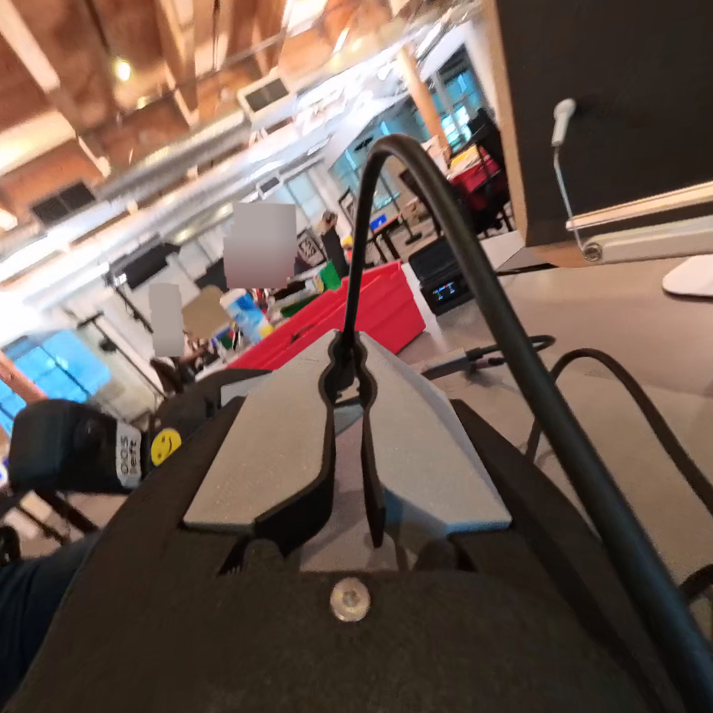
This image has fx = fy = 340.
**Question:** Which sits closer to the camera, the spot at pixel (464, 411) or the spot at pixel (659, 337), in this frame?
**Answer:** the spot at pixel (464, 411)

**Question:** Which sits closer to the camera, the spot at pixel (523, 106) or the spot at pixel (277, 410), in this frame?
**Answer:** the spot at pixel (277, 410)

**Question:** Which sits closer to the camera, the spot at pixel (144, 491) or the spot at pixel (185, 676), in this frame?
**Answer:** the spot at pixel (185, 676)

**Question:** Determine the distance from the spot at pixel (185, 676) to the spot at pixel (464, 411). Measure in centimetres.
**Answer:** 7.6 cm

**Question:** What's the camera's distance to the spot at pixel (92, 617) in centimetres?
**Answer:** 4.9 cm

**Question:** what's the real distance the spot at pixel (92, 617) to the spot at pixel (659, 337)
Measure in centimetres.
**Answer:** 32.2 cm

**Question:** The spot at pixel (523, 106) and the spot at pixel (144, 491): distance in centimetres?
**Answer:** 31.1 cm

